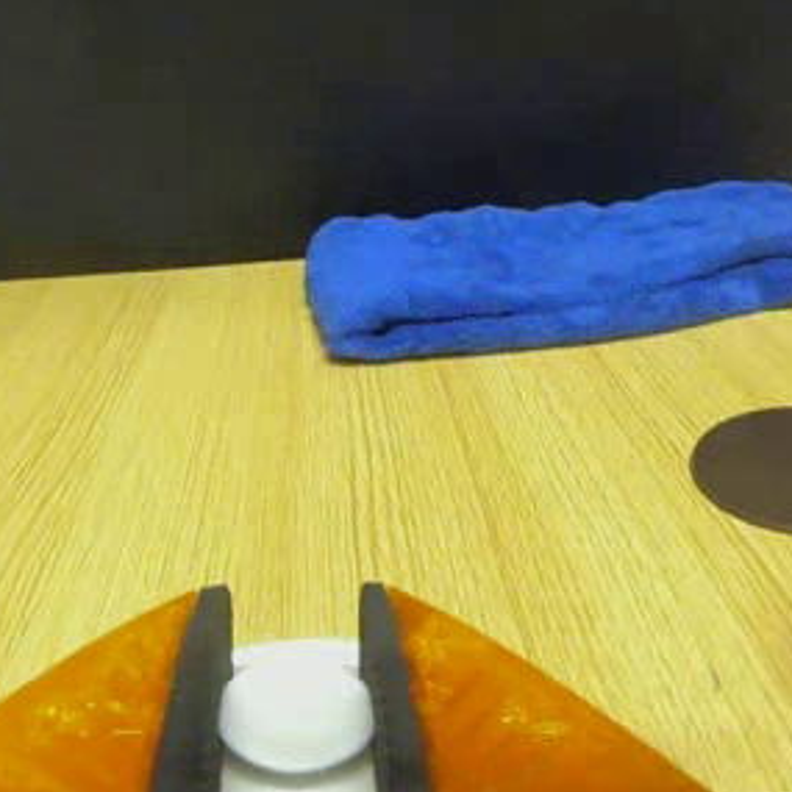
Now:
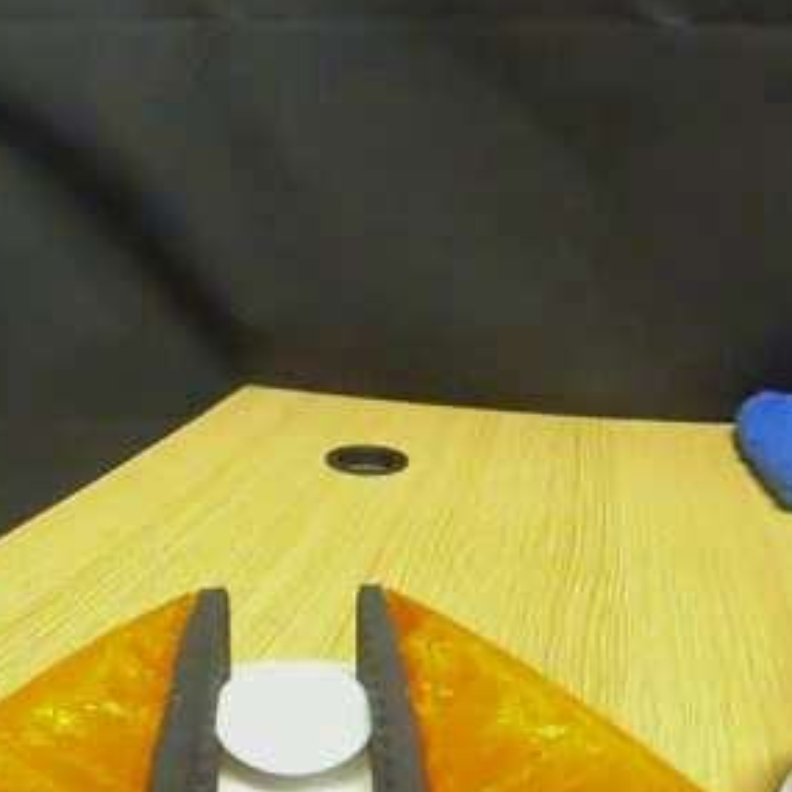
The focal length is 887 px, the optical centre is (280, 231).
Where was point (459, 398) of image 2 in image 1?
[14, 269]
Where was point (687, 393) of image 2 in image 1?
[239, 229]
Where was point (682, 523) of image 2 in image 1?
[199, 394]
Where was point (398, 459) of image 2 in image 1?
out of view
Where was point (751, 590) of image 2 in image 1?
[246, 475]
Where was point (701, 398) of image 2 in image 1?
[260, 232]
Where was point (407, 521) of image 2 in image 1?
out of view
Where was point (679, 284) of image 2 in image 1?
[199, 117]
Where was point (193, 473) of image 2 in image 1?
out of view
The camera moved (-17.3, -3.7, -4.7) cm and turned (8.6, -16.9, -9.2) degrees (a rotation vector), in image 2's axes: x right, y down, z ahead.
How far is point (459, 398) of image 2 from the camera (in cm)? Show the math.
Match in image 1: (14, 269)
Lens distortion: too large to triangulate
Depth ≈ 70.8 cm
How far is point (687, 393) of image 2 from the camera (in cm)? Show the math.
Match in image 1: (239, 229)
Lens distortion: too large to triangulate
Depth ≈ 63.2 cm
